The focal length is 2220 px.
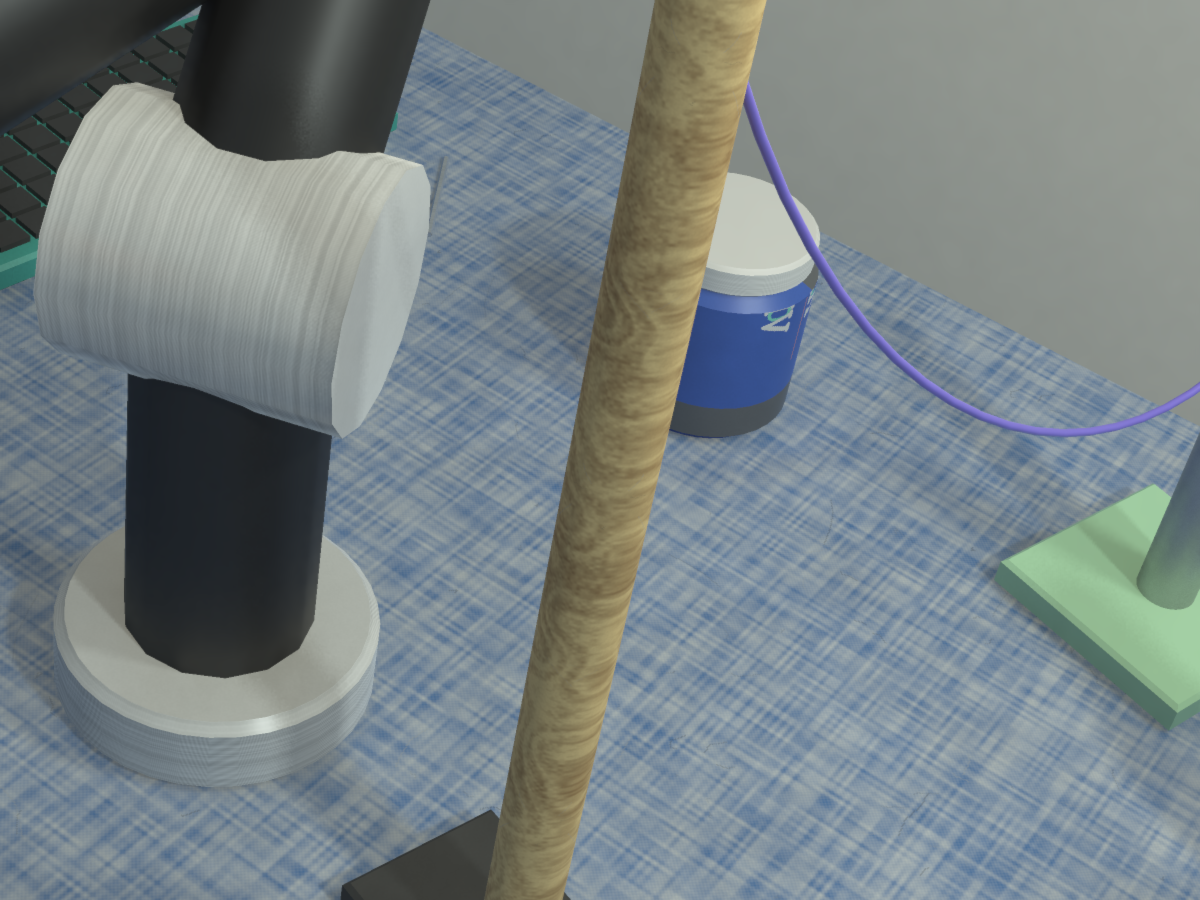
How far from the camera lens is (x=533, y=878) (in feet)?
2.35

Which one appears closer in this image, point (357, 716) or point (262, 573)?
point (262, 573)

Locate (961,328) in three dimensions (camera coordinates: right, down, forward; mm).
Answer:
(180, -60, 1104)

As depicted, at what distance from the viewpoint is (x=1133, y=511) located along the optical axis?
3.257 ft

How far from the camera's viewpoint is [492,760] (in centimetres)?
84.6

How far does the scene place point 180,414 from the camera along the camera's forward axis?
731 millimetres

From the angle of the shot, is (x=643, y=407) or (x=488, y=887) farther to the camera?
(x=488, y=887)

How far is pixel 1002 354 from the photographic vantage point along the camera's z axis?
1092 millimetres

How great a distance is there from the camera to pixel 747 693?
35.15 inches

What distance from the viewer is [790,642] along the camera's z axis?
91.8 cm

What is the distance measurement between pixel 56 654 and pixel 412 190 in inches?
9.28

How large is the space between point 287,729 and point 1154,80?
72.1 centimetres

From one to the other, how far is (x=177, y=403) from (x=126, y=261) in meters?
0.06

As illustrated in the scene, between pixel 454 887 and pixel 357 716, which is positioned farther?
pixel 357 716

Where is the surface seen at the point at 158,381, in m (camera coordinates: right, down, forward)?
(-0.145, -0.022, 0.728)

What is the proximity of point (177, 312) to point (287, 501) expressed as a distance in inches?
3.87

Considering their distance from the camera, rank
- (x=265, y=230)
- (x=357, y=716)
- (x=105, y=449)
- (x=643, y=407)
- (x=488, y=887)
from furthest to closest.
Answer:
(x=105, y=449)
(x=357, y=716)
(x=488, y=887)
(x=265, y=230)
(x=643, y=407)

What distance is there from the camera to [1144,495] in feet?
3.29

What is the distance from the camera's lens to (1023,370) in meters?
1.08

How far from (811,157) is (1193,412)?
0.967ft

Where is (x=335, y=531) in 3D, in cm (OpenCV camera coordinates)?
(-11.0, 3.4, 92.7)

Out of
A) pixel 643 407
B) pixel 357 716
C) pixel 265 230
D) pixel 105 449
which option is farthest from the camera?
pixel 105 449

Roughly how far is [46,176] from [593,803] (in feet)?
1.41
